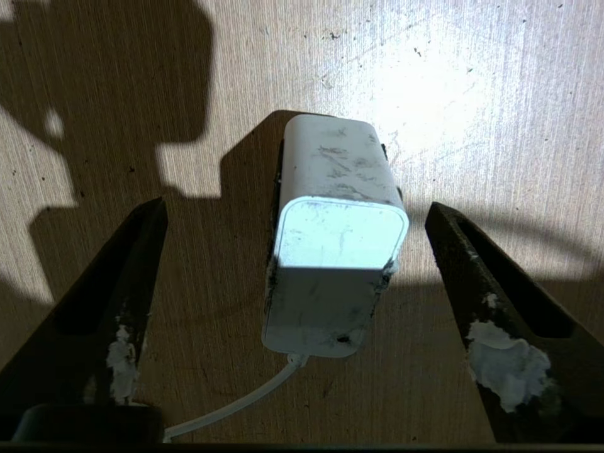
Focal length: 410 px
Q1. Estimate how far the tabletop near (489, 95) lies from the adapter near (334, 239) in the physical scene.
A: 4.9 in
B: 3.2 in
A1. B

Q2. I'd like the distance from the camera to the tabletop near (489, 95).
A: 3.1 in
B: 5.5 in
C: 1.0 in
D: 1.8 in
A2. B

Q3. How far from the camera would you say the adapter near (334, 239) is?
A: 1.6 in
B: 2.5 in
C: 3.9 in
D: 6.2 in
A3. C

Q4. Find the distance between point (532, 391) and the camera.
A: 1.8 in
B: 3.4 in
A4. B

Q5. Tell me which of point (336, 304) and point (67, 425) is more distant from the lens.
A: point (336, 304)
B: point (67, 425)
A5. A

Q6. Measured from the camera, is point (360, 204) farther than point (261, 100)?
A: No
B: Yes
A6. A

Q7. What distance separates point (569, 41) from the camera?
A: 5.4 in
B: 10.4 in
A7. A

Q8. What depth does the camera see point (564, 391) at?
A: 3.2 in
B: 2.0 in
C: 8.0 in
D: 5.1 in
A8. A

